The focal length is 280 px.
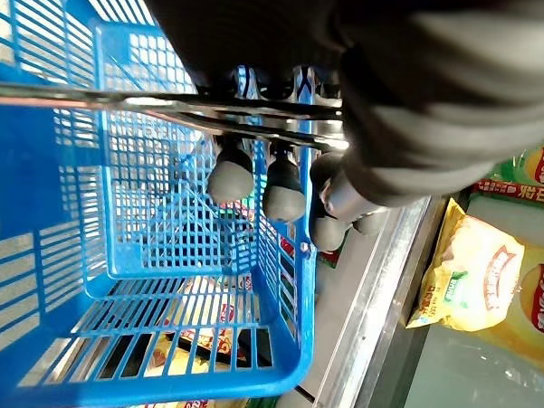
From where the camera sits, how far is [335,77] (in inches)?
4.30

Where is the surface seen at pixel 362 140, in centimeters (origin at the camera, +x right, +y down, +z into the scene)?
(2.0, -1.4, 6.4)

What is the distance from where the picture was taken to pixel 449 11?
1.55 inches

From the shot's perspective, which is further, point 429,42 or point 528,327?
point 528,327

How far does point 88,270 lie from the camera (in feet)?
1.14

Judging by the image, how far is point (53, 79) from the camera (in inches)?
11.16

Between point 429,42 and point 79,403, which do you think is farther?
point 79,403

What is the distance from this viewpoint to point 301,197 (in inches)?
4.64

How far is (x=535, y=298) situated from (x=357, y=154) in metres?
0.52

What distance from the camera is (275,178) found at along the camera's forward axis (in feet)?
0.40

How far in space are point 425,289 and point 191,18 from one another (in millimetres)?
415

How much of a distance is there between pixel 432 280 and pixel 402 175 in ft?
1.24

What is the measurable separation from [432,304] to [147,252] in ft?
1.30

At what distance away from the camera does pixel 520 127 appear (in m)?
0.05

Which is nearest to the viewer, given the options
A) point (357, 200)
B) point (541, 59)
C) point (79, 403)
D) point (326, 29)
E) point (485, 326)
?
point (541, 59)

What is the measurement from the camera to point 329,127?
11.5 centimetres

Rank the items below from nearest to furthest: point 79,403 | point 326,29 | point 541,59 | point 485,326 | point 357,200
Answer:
point 541,59
point 326,29
point 357,200
point 79,403
point 485,326

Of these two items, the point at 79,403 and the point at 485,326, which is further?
the point at 485,326

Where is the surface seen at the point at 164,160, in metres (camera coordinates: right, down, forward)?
(-0.146, -0.058, 0.396)

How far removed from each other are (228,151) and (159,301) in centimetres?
31.9

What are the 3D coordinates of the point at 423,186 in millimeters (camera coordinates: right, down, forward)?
(36, -4, 66)

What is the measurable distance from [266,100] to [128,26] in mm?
349

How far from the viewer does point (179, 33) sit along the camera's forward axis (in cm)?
7.4
